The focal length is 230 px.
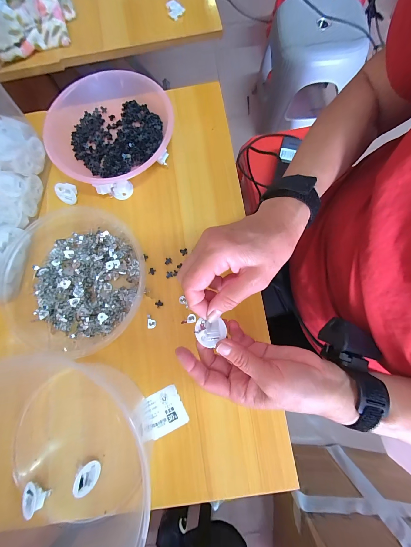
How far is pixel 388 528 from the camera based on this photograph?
437 mm

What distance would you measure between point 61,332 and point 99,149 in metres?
0.284

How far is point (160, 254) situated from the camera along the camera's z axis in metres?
0.336

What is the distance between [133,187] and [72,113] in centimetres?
16.9

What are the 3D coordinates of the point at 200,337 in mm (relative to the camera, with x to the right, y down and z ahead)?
(-4, 65, 234)

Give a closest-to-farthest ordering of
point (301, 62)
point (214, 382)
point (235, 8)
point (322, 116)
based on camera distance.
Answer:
point (214, 382)
point (322, 116)
point (301, 62)
point (235, 8)

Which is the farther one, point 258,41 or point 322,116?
point 258,41

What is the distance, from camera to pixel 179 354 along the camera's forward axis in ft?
0.767

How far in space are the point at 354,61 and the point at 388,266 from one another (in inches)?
31.16

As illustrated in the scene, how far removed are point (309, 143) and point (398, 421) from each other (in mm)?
292

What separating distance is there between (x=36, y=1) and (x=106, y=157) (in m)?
0.314

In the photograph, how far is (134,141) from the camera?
1.184 ft

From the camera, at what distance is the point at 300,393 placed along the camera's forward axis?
202 mm

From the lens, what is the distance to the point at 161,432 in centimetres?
29.0

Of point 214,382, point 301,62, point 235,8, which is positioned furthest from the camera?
point 235,8

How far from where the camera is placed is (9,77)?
1.389ft

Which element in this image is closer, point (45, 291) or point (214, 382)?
point (214, 382)

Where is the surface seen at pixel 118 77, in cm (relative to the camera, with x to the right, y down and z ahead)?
(-13.8, -31.0, 36.4)

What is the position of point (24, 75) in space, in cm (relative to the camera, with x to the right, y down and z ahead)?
(-33.1, -36.2, 42.5)

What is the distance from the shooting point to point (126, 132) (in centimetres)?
37.0

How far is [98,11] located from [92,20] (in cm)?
2.2

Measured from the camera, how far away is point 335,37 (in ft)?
2.117
